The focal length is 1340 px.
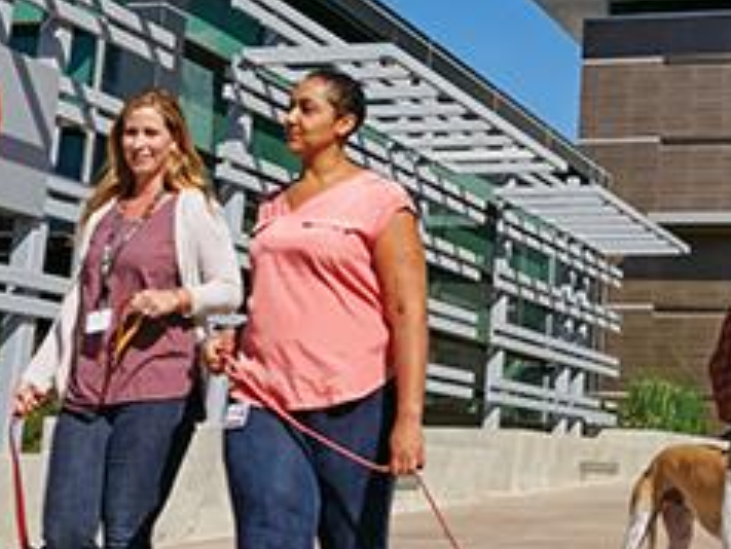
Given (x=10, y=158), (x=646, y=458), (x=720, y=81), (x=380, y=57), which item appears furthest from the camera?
(x=720, y=81)

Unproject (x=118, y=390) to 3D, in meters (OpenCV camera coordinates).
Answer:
(-0.45, 0.23, 2.83)

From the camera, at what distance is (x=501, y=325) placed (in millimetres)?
13863

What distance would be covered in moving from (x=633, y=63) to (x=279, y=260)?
22.3 m

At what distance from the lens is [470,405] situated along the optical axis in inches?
534

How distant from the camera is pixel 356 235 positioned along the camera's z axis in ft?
8.63

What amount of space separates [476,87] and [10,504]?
1192 centimetres

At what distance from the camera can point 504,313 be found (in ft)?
46.1

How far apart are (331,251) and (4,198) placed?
4511 mm

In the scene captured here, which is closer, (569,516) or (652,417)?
(569,516)

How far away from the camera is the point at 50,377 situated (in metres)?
3.05

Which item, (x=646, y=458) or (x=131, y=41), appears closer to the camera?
(x=131, y=41)

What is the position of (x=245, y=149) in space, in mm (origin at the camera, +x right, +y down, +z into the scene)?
(-729, -828, 9399)

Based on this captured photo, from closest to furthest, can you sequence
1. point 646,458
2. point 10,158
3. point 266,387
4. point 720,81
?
point 266,387 < point 10,158 < point 646,458 < point 720,81

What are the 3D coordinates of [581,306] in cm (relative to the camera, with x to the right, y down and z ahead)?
(274, 41, 1694)

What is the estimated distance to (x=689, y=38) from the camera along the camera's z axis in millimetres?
23609

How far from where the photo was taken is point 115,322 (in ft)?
9.50

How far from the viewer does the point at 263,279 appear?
269cm

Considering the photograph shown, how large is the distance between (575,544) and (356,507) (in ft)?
15.5

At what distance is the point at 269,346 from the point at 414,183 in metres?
10.3

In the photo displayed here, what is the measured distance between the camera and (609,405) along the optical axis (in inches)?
744

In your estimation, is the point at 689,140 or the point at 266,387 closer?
the point at 266,387

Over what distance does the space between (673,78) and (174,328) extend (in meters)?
21.7
